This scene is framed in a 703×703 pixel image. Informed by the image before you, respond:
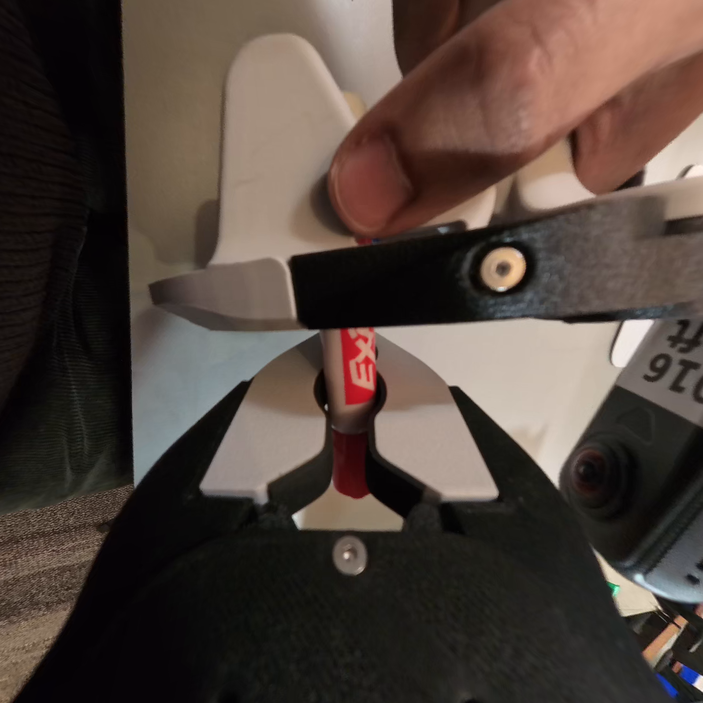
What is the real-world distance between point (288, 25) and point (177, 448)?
0.178 m

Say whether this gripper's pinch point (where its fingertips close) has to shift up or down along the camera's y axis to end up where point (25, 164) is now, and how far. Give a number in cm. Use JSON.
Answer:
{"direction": "up", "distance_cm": 6.5}

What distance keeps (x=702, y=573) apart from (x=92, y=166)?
0.282 metres

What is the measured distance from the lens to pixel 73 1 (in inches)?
4.98

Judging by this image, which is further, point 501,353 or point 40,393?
point 501,353

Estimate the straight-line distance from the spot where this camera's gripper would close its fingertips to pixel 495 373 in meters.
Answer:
0.183

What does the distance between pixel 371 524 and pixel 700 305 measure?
26.3 cm

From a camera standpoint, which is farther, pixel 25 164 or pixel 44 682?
pixel 25 164

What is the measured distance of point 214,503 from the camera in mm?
62

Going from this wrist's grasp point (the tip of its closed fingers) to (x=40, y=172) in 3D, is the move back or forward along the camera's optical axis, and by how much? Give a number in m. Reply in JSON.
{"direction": "back", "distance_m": 0.025}

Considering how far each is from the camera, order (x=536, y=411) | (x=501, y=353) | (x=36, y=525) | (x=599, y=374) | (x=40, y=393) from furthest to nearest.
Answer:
1. (x=36, y=525)
2. (x=599, y=374)
3. (x=536, y=411)
4. (x=501, y=353)
5. (x=40, y=393)

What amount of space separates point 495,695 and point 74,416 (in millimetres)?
246

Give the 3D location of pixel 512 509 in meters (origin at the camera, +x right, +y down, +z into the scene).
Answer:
(0.034, 0.033, 0.062)

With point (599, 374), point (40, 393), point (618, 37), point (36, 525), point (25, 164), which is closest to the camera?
point (618, 37)

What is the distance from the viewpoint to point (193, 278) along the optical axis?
0.075m

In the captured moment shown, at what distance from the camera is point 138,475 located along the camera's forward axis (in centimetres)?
15.7

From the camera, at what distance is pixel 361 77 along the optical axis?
0.149 meters

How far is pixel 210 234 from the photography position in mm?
140

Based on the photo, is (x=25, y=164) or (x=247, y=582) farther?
(x=25, y=164)

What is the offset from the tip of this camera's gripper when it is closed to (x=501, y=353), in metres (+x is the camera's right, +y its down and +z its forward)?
(0.135, 0.009, 0.120)

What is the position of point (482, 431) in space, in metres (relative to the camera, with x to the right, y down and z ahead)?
(0.036, 0.022, 0.080)

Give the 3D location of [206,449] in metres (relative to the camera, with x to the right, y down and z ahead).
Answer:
(-0.036, 0.024, 0.073)

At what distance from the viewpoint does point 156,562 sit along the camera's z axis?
52 mm

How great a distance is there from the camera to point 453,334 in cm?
23.2

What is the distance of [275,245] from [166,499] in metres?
0.060

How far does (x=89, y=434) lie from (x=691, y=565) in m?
0.288

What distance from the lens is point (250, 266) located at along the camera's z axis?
0.214 ft
